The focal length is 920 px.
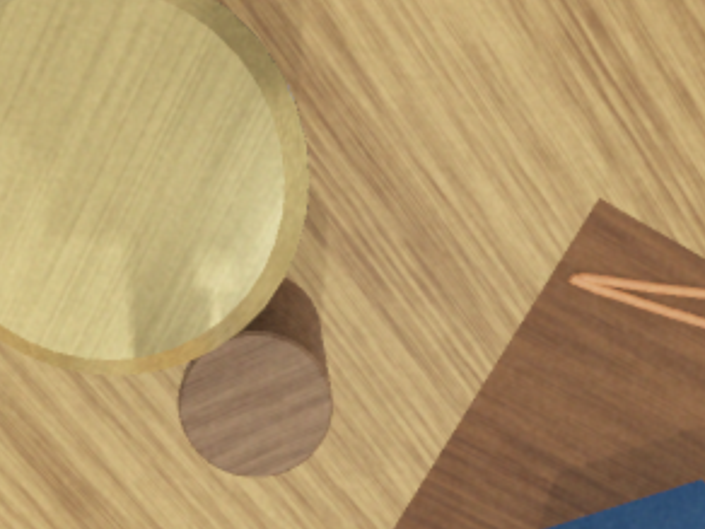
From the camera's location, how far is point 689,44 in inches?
10.67

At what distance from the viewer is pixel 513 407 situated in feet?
0.940

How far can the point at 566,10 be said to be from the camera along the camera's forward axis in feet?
0.875

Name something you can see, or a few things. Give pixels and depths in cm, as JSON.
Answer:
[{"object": "can", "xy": [102, 167], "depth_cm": 14.5}, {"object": "cylinder", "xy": [261, 392], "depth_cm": 20.6}]

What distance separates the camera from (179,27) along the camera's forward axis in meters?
0.142

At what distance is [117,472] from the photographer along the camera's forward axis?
281 millimetres

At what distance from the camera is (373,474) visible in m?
0.287
